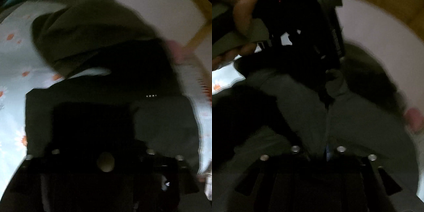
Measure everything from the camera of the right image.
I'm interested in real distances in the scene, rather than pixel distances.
range the point at x=356, y=29 to the point at x=341, y=21 = 8.6in.
camera range to the point at x=348, y=33 = 35.1in.
the point at x=343, y=26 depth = 34.3in.
depth at the point at x=384, y=41 = 29.0in.
Euclidean the point at x=365, y=36–the point at x=343, y=26 = 11.2in.
Euclidean the point at x=361, y=27–the point at x=384, y=41 = 11.6in.
camera range to the point at x=361, y=27 = 31.1in.
